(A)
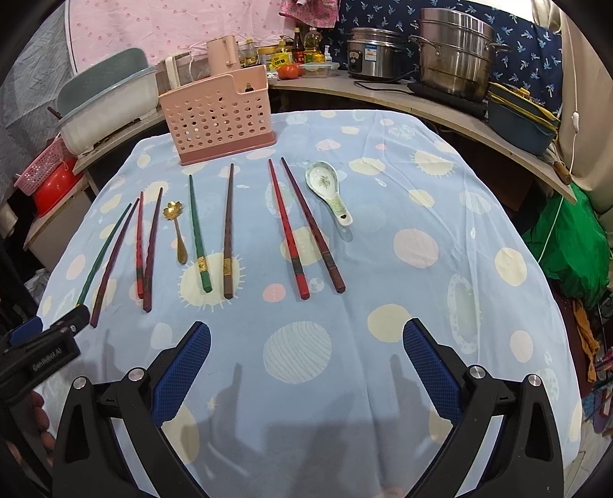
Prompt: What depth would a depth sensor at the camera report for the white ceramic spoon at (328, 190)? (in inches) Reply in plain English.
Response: From the viewpoint of this photo, the white ceramic spoon at (328, 190) is 10.6in away.

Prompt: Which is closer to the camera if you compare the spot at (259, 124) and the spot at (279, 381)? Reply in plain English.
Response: In this photo, of the spot at (259, 124) and the spot at (279, 381), the one closer to the camera is the spot at (279, 381).

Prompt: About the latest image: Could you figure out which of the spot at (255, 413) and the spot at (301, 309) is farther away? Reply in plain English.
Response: Out of the spot at (255, 413) and the spot at (301, 309), the one further from the camera is the spot at (301, 309).

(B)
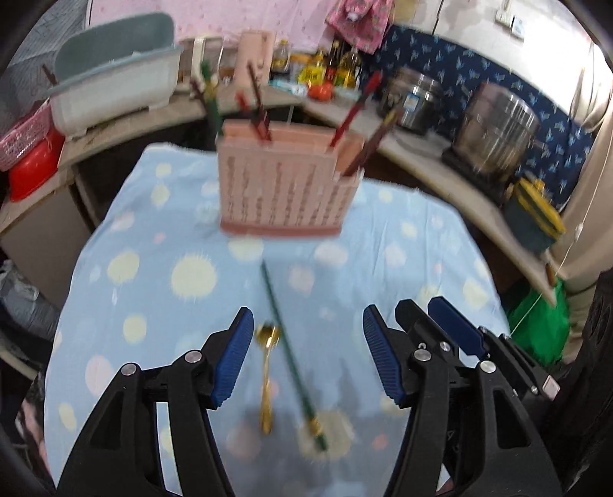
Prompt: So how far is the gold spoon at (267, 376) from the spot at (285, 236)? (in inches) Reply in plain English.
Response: The distance from the gold spoon at (267, 376) to the spot at (285, 236) is 7.7in.

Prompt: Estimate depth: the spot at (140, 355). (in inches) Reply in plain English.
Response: The spot at (140, 355) sits 7.4in from the camera.

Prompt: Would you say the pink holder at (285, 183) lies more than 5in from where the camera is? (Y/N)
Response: Y

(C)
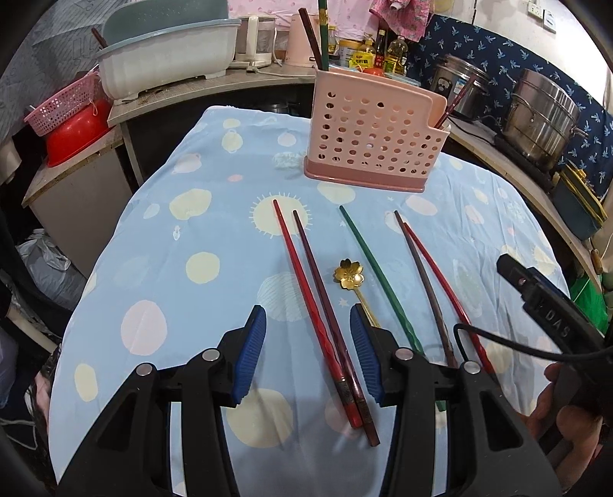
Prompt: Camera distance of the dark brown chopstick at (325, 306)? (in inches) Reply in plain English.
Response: The distance from the camera to the dark brown chopstick at (325, 306) is 7.5in.

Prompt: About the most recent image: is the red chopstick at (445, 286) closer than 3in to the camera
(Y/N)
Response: N

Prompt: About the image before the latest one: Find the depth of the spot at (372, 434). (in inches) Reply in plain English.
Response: The estimated depth of the spot at (372, 434) from the camera is 7.3in.

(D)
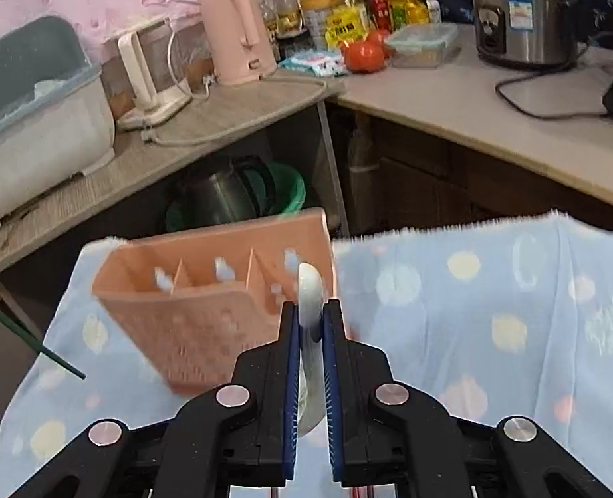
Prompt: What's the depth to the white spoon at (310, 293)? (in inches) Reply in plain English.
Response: The estimated depth of the white spoon at (310, 293) from the camera is 4.7in.

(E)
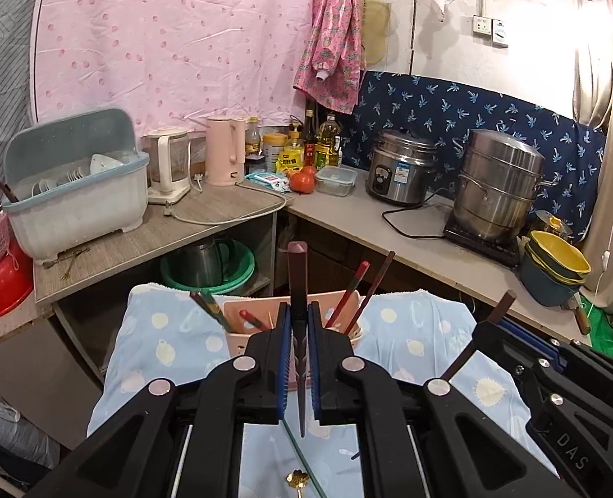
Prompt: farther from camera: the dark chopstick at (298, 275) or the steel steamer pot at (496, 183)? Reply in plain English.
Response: For the dark chopstick at (298, 275) versus the steel steamer pot at (496, 183), the deeper object is the steel steamer pot.

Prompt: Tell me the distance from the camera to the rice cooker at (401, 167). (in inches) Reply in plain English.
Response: By my estimate, the rice cooker at (401, 167) is 35.8in from the camera.

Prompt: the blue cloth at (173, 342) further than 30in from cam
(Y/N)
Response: N

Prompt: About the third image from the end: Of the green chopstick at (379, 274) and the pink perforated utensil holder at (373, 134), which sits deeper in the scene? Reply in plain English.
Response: Depth comparison of the green chopstick at (379, 274) and the pink perforated utensil holder at (373, 134): the farther is the pink perforated utensil holder.

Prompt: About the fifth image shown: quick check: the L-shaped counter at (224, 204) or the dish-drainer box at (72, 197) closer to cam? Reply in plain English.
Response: Checking the L-shaped counter at (224, 204) against the dish-drainer box at (72, 197), the one with less depth is the dish-drainer box.

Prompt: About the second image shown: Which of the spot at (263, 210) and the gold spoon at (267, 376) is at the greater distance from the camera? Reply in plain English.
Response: Checking the spot at (263, 210) against the gold spoon at (267, 376), the farther from the camera turns out to be the spot at (263, 210).

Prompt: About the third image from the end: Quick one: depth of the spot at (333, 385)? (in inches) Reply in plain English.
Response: The distance between the lens and the spot at (333, 385) is 5.9in.

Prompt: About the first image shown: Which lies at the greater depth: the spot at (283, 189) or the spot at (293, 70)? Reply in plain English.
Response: Comparing how far the spot at (283, 189) and the spot at (293, 70) are from the camera, the farther is the spot at (293, 70).

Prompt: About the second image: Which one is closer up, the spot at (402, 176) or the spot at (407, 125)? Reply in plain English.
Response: Comparing the spot at (402, 176) with the spot at (407, 125), the nearer to the camera is the spot at (402, 176).

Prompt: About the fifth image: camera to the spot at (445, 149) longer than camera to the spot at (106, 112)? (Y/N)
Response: Y

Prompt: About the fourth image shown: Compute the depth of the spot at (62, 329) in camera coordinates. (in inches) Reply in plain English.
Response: The spot at (62, 329) lies at roughly 18.1in from the camera.

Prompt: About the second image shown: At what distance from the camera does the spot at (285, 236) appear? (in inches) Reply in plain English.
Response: The camera is separated from the spot at (285, 236) by 13.4in.

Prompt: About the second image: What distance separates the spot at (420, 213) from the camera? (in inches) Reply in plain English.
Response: The spot at (420, 213) appears at a camera distance of 17.5in.

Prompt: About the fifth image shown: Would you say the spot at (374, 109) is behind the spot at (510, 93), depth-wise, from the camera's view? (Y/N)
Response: Y

